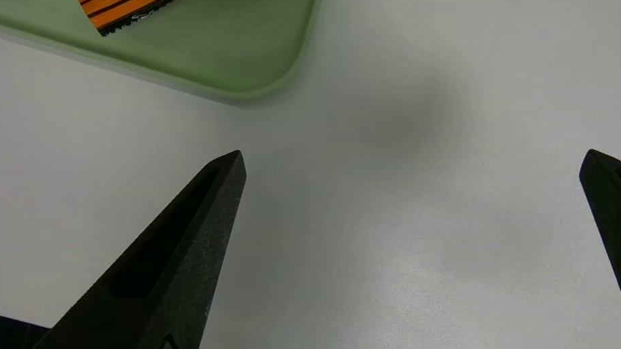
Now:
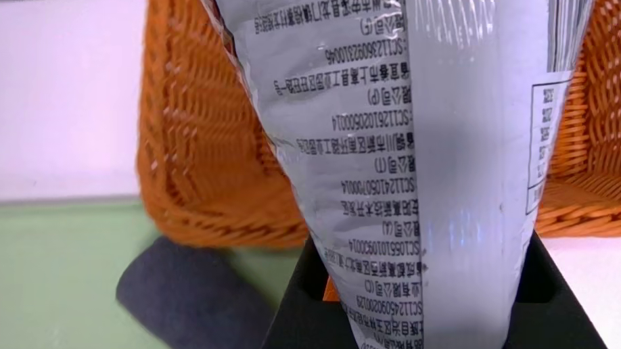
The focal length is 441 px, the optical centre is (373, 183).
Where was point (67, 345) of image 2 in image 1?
out of view
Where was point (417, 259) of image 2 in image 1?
moved
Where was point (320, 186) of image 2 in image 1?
moved
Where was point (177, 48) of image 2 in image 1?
out of view
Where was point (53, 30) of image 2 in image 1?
out of view
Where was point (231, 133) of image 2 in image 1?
out of view
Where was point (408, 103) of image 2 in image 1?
out of view
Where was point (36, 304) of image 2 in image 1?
out of view
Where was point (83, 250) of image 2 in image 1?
out of view
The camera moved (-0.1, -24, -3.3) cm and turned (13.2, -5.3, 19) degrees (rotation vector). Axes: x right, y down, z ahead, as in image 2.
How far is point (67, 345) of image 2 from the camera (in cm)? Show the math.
Same point in image 1: out of view, so can't triangulate
Depth by eye ~ 30.1 cm
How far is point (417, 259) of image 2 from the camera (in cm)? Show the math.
Same point in image 1: it moved, so can't triangulate
Depth by eye ~ 6.0 cm
